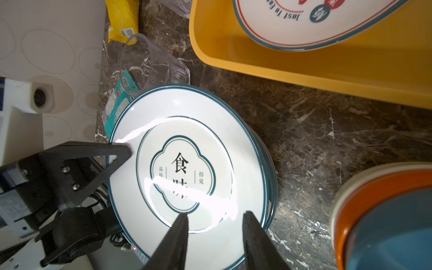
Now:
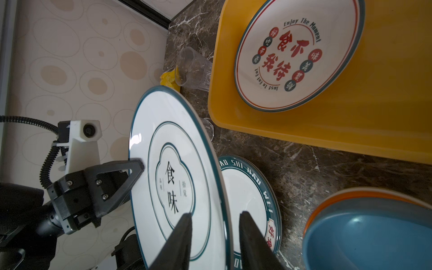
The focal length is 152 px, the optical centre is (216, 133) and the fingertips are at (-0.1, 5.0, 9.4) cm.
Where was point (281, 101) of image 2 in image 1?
[302, 36]
